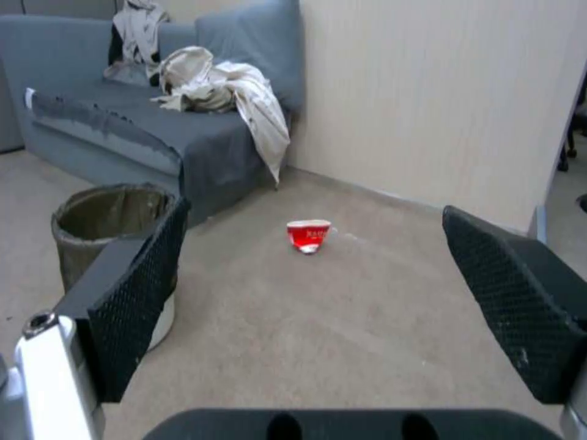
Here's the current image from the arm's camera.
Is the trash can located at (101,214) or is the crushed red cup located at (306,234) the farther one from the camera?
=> The crushed red cup
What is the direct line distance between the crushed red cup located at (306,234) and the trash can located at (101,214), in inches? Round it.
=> 25 in
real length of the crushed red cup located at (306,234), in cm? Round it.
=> 13 cm
